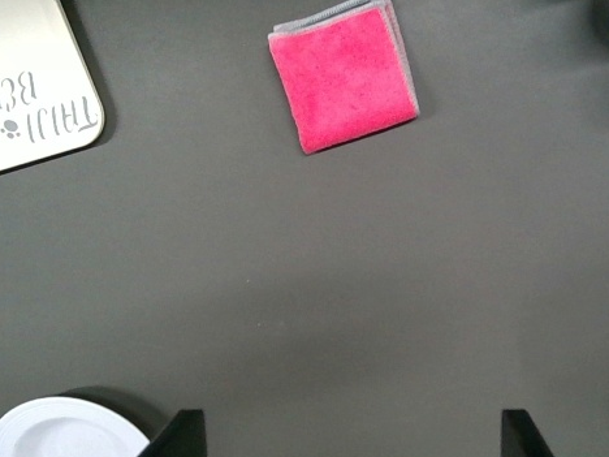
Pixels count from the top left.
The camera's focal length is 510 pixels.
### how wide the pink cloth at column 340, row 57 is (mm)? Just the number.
117

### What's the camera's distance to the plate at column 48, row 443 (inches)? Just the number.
24.2

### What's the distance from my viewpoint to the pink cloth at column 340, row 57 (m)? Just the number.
0.472

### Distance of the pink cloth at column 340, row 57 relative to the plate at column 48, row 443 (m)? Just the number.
0.576

